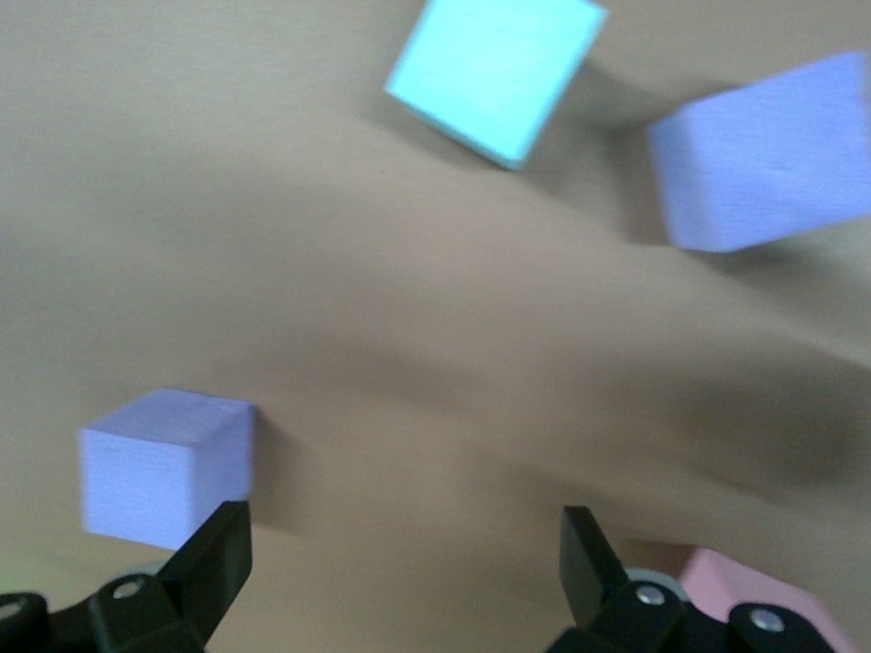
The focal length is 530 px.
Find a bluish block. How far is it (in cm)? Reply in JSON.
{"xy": [764, 162], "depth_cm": 19.1}
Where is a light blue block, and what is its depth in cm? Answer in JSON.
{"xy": [485, 68], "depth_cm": 19.9}
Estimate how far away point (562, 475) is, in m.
0.294
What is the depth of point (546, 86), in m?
0.197
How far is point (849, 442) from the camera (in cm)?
26.8
